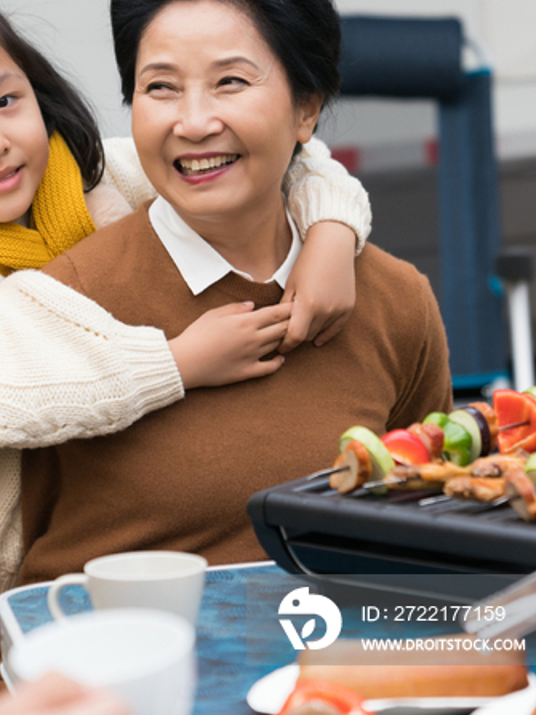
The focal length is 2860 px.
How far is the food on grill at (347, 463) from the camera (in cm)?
202.8
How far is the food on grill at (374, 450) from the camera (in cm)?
203.3
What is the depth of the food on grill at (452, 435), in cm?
214.6
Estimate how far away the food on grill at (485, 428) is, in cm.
217.6
